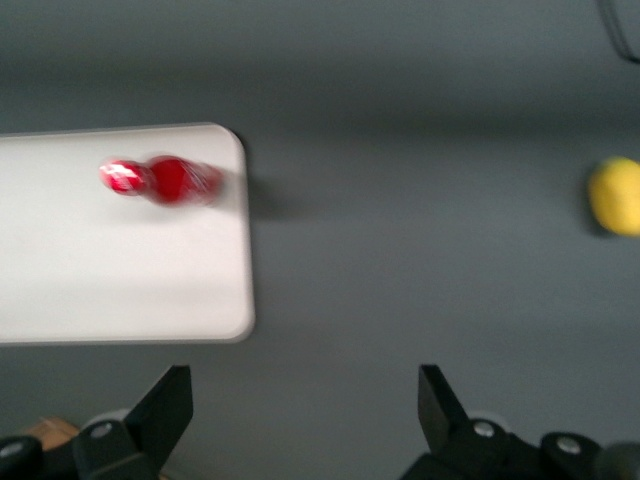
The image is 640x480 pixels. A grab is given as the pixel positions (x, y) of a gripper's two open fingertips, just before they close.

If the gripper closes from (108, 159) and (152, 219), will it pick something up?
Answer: Yes

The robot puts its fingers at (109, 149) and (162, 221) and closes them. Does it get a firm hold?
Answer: Yes

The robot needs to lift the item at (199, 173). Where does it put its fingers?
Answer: [[132, 143], [168, 209]]

